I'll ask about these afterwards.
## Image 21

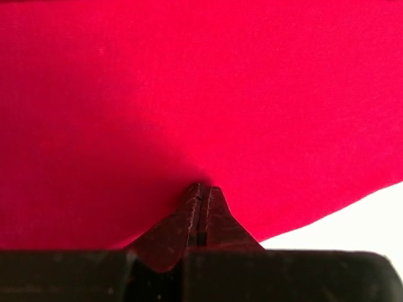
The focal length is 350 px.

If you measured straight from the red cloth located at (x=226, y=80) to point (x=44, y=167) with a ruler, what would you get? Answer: About 6.8 centimetres.
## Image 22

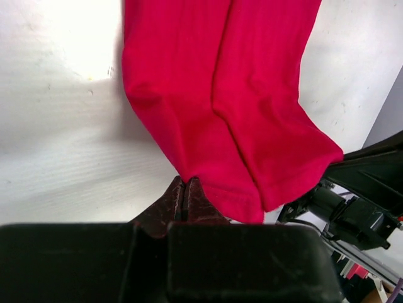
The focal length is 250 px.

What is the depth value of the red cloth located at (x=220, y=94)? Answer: About 23.3 centimetres.
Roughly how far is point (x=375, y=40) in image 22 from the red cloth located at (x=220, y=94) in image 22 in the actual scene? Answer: About 34.1 centimetres.
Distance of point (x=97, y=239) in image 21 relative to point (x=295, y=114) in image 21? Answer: About 9.7 centimetres.
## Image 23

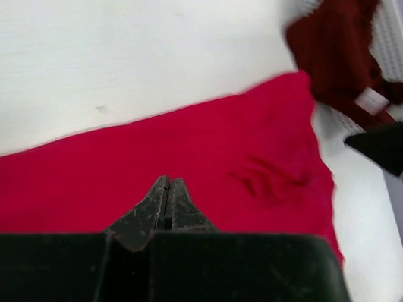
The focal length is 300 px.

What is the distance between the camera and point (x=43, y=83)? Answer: About 27.9 centimetres.
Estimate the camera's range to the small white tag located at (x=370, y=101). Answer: About 48.9 centimetres.
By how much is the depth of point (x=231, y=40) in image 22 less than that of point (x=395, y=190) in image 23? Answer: 51.6 centimetres.
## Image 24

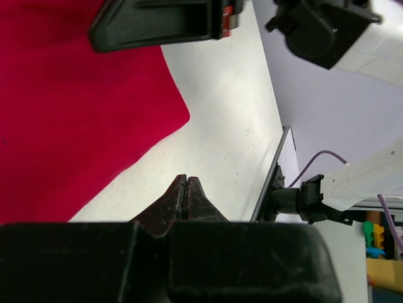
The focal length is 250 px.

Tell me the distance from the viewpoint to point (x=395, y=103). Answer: About 62.8 centimetres.
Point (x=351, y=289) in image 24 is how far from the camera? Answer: About 209.7 centimetres.
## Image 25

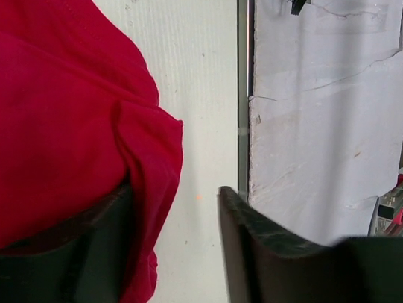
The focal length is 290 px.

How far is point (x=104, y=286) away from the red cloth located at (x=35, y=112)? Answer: About 8.4 centimetres.
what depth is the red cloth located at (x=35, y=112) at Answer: About 12.9 centimetres.
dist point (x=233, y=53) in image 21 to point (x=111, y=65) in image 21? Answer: About 4.3 centimetres.
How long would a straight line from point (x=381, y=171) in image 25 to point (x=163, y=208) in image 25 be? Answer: About 64.4 centimetres.
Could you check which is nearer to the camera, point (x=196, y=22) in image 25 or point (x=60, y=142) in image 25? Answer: Point (x=60, y=142) in image 25.
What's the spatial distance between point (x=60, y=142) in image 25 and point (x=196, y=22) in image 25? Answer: About 13.7 centimetres.
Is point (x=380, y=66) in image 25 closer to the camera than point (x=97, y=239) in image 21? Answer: No.
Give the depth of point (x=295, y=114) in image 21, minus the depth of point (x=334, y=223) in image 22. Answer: -31.8 centimetres.
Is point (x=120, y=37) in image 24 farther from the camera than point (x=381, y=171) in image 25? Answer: No.
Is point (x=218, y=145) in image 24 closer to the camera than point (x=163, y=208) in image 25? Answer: No.
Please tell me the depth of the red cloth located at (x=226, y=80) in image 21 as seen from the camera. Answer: About 12.7 centimetres.
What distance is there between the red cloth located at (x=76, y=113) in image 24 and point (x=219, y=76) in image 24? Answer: About 27.7 centimetres.
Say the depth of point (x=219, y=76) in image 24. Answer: About 41.6 centimetres.
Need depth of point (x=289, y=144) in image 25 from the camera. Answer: About 34.3 centimetres.
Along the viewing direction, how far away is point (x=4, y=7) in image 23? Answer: About 26.6 centimetres.
